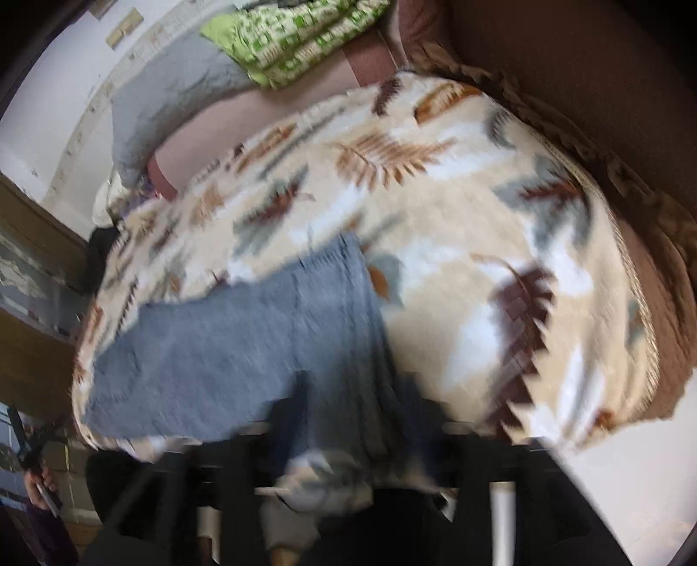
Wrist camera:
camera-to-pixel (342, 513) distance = 16.9 centimetres.
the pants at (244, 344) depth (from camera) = 25.4 centimetres.
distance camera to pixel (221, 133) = 54.7 centimetres.
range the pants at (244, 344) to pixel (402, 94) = 50.8 centimetres.
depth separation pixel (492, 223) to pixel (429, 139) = 8.6 centimetres.
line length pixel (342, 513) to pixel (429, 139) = 43.1 centimetres.
